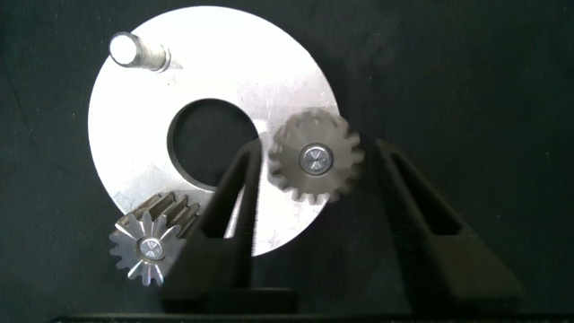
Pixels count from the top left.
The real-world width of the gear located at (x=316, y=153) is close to 0.037 metres.
